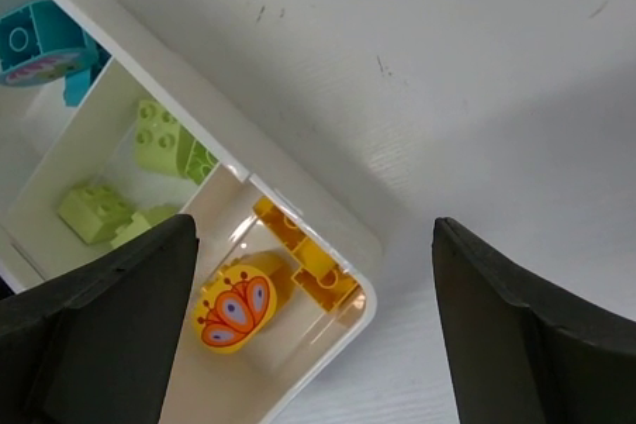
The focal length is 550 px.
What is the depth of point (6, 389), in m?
0.065
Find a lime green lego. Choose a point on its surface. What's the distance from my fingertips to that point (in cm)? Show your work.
Where the fingertips would meet: at (311, 229), depth ≈ 14.9 cm
Lime green lego: at (93, 210), depth ≈ 35.4 cm
Forward = object depth - fingertip depth = 35.4 - 14.9 = 20.5 cm
Right of the fingertips ≈ -14.9 cm
Down from the fingertips ≈ 1.5 cm
Straight-line distance = √(forward² + right² + down²) = √(20.5² + (-14.9)² + 1.5²) = 25.4 cm
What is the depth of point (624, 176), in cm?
30.1
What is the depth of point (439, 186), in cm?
32.8
